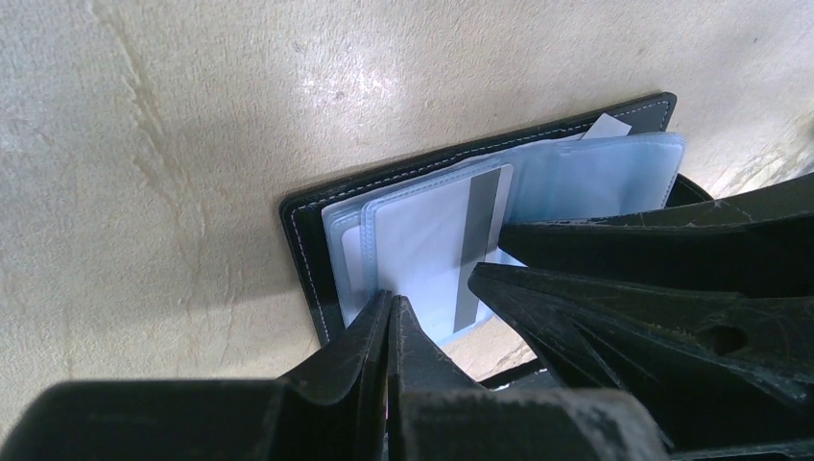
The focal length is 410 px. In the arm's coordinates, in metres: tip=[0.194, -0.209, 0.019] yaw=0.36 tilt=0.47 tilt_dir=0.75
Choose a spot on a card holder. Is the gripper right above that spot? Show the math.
Card holder: pixel (645, 112)
Spot straight below the gripper: (375, 274)
Offset right in the image ≈ 0.112 m
Offset up in the image ≈ 0.051 m
Image right, in the arm's axes = (cos(yaw), sin(yaw)) = (cos(0.36), sin(0.36)) = (0.936, 0.352)
Image up, in the arm's axes = (-sin(yaw), cos(yaw)) = (-0.352, 0.936)
Move = offset right × image right + offset up × image up = 0.112 × (0.936, 0.352) + 0.051 × (-0.352, 0.936) = (0.087, 0.087) m
Target = tip + move = (0.194, -0.209) + (0.087, 0.087) = (0.281, -0.122) m
Length of the move = √(0.087² + 0.087²) = 0.123 m
Lined up (within 0.02 m)? 0.123 ≥ 0.02, so no
